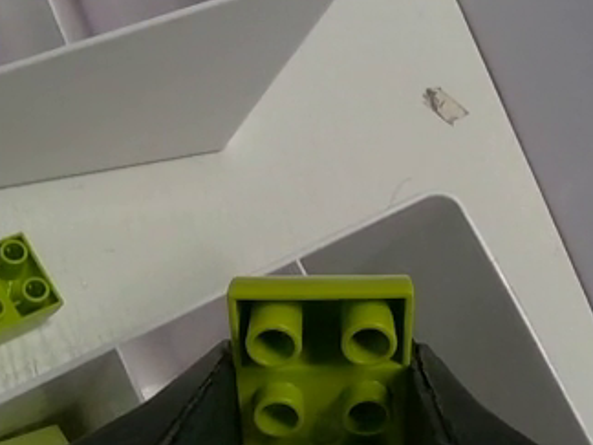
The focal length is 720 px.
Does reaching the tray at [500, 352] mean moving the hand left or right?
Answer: I'm going with right.
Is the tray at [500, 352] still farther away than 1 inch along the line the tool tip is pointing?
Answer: yep
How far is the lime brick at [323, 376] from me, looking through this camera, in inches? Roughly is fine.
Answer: It's 5 inches away.
